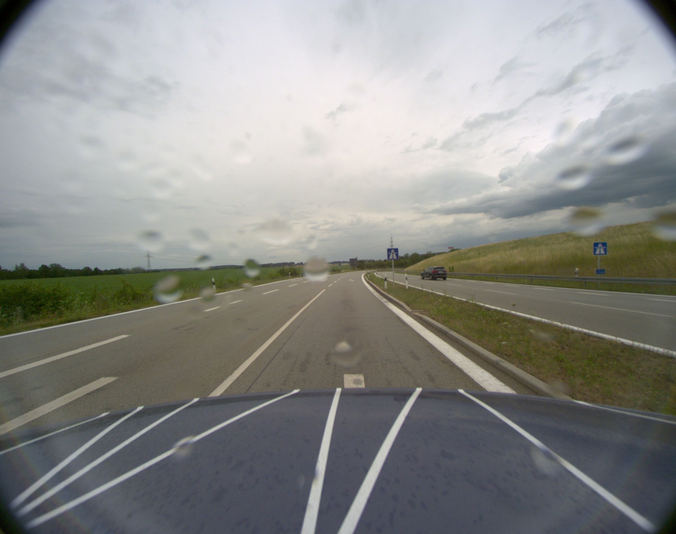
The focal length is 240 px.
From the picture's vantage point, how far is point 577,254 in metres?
25.0

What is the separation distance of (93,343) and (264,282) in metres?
20.8

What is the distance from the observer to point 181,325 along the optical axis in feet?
23.5

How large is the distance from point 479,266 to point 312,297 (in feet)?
100

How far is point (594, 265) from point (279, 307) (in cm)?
2707

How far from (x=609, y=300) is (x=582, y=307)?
9.44ft

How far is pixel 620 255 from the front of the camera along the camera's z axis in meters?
20.9

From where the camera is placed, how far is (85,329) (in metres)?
7.43

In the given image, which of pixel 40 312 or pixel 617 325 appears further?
pixel 40 312

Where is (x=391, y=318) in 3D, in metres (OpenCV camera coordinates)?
(1.66, 1.55, 7.57)

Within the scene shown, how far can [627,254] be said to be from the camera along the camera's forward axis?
21045 mm

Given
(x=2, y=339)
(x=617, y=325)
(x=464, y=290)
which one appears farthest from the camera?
(x=464, y=290)

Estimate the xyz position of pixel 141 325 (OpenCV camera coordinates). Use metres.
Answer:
(-6.20, 1.74, 7.45)

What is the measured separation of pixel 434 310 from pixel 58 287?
15833 millimetres

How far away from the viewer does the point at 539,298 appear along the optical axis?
11498 mm

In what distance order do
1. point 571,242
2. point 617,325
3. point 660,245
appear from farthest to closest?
point 571,242 > point 660,245 > point 617,325

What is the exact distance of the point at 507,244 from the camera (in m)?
46.7

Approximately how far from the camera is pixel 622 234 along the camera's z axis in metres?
29.3

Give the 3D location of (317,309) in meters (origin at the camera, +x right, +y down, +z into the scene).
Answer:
(-0.87, 1.58, 9.46)

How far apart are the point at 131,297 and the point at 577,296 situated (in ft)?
78.1

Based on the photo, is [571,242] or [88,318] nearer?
[88,318]

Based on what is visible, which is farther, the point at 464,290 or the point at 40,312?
the point at 464,290

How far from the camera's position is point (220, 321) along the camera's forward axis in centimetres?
764
